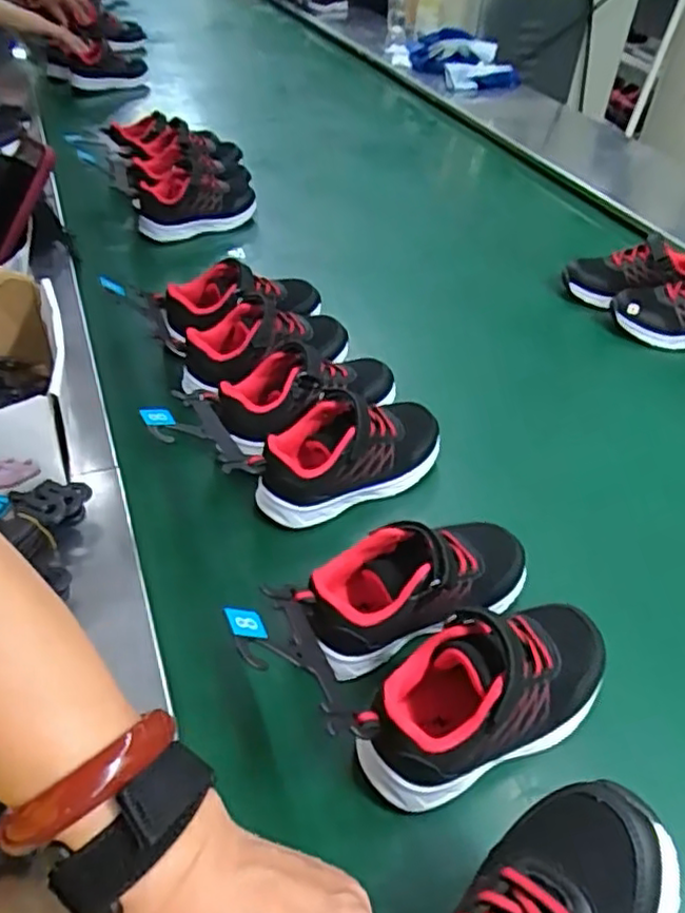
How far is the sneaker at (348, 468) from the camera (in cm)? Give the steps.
Edge pixels: (254, 494), (439, 424)
Real span parallel to the image plane ≈ 16.2 cm
Apparent span = √((439 - 254)² + (494 - 424)²) = 198 px
Focal length ≈ 690 px
Depth = focal length × real span / apparent span = 690 × 16.2 / 198 = 56.5 cm
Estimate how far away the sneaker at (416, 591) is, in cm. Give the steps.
Edge pixels: (312, 628), (515, 535)
Real span parallel to the image plane ≈ 14.6 cm
Apparent span = √((515 - 312)² + (628 - 535)²) = 223 px
Depth = focal length × real span / apparent span = 690 × 14.6 / 223 = 45.2 cm
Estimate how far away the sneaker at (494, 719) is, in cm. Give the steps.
Edge pixels: (357, 763), (601, 633)
Real span parallel to the image plane ≈ 15.9 cm
Apparent span = √((601 - 357)² + (763 - 633)²) = 276 px
Depth = focal length × real span / apparent span = 690 × 15.9 / 276 = 39.8 cm
